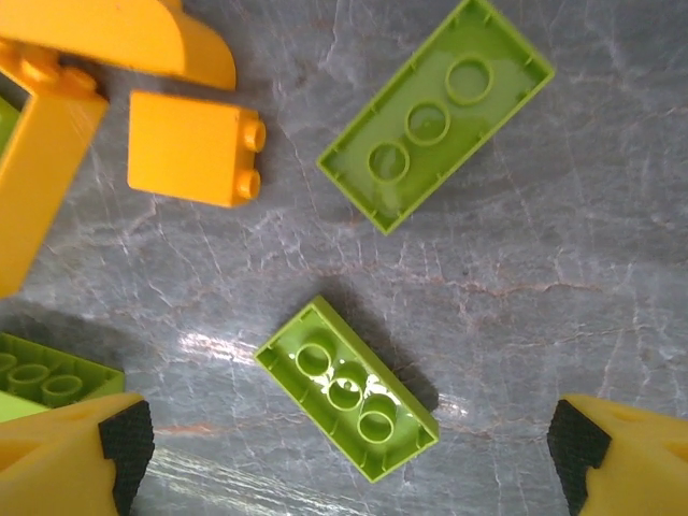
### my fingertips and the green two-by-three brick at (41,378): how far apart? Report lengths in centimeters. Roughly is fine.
14

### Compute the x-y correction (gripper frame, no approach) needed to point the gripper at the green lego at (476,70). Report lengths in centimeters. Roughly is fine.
right by 4; up by 7

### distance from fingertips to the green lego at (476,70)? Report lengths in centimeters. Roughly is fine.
10

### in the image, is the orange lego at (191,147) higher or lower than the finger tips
higher

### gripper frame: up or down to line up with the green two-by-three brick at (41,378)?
down

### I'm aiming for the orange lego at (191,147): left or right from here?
left

